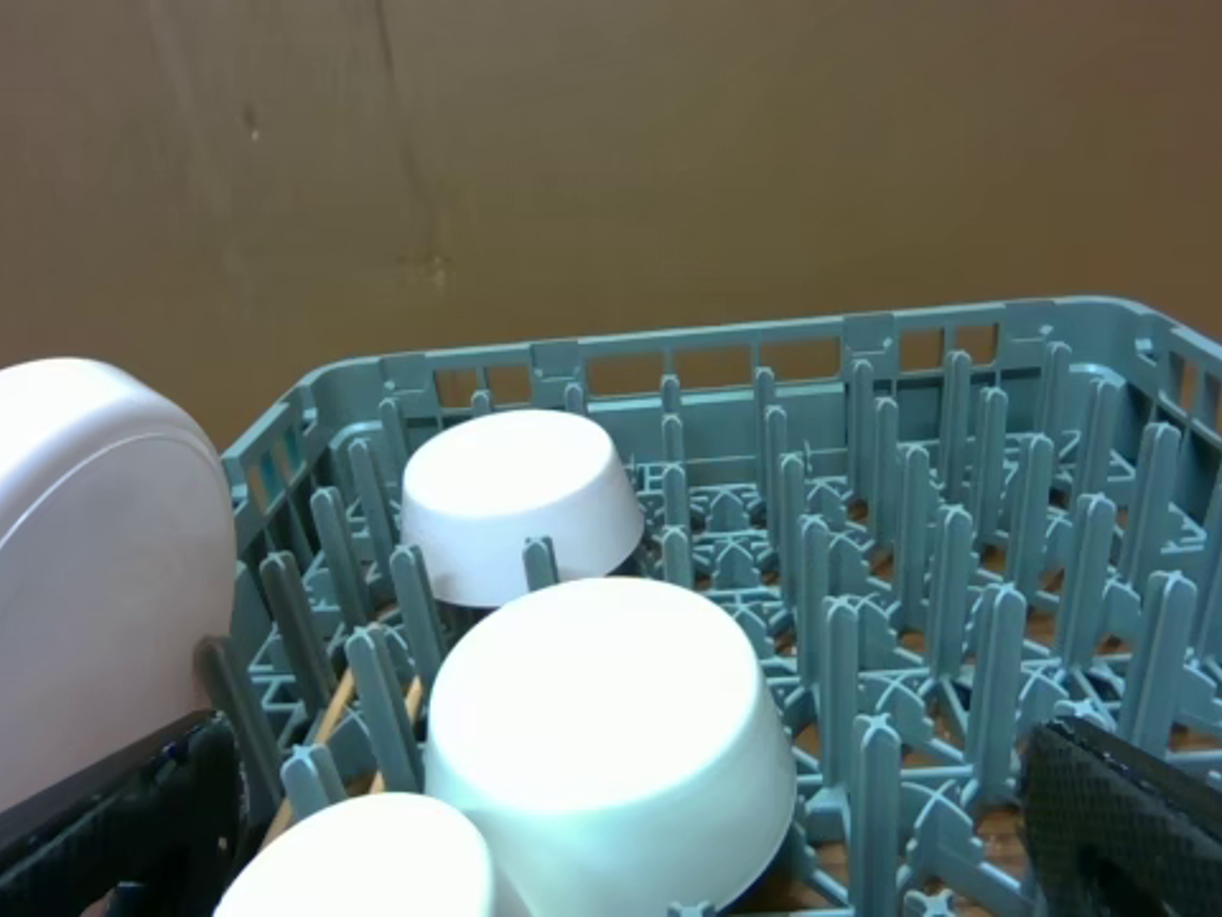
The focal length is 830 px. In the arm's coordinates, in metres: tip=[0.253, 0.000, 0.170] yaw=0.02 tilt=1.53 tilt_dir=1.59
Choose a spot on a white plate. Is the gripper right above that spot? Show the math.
White plate: pixel (31, 548)
Where the gripper would land: below the image
Offset right in the image ≈ -0.132 m
Offset up in the image ≈ 0.080 m
Image right, in the arm's axes = (cos(yaw), sin(yaw)) = (cos(0.02), sin(0.02)) = (1.000, 0.020)
Image up, in the arm's axes = (-sin(yaw), cos(yaw)) = (-0.020, 1.000)
Move = offset right * image right + offset up * image up = -0.132 * (1.000, 0.020) + 0.080 * (-0.020, 1.000) = (-0.134, 0.077) m
New position = tip + move = (0.253, 0.000) + (-0.134, 0.077) = (0.119, 0.077) m
Distance to move = sqrt((-0.134)^2 + 0.077^2) = 0.155 m
Lined up (within 0.02 m)? 0.155 >= 0.02, so no
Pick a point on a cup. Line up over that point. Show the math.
Cup: pixel (607, 750)
Where the gripper would land: below the image
Offset right in the image ≈ -0.015 m
Offset up in the image ≈ 0.087 m
Image right, in the arm's axes = (cos(yaw), sin(yaw)) = (cos(0.02), sin(0.02)) = (1.000, 0.020)
Image up, in the arm's axes = (-sin(yaw), cos(yaw)) = (-0.020, 1.000)
Move = offset right * image right + offset up * image up = -0.015 * (1.000, 0.020) + 0.087 * (-0.020, 1.000) = (-0.017, 0.087) m
New position = tip + move = (0.253, 0.000) + (-0.017, 0.087) = (0.236, 0.087) m
Distance to move = sqrt((-0.017)^2 + 0.087^2) = 0.089 m
Lined up before moving (within 0.02 m)? 0.089 >= 0.02, so no
